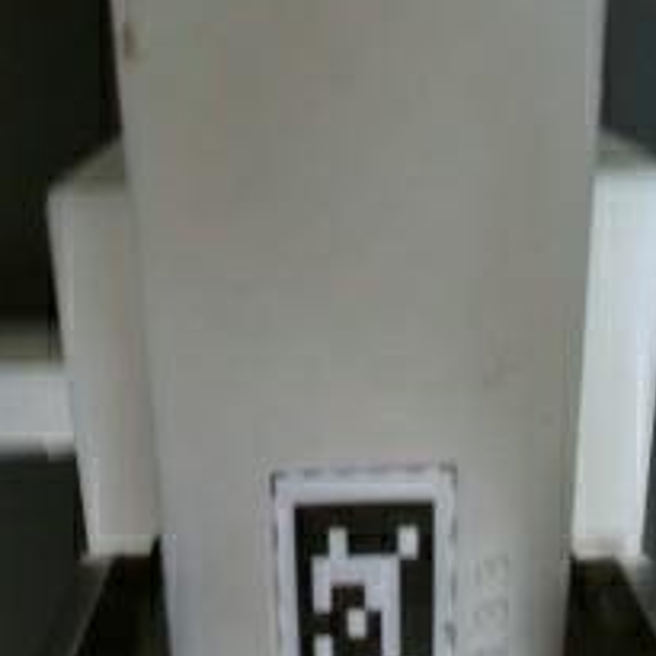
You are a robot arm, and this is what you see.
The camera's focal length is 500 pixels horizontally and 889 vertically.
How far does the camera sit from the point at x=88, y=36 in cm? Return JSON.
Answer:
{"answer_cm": 21.6}
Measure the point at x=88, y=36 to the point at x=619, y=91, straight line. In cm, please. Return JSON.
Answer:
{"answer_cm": 22.6}
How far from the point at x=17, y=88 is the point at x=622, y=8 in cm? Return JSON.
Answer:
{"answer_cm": 25.7}
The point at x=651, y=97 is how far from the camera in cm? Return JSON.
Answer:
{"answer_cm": 21.4}
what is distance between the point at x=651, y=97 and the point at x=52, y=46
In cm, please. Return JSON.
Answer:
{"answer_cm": 25.5}
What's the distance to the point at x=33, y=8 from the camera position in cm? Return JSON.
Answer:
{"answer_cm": 21.5}
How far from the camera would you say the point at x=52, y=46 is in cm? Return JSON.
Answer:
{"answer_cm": 21.7}
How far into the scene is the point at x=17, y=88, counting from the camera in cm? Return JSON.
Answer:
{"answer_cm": 22.1}
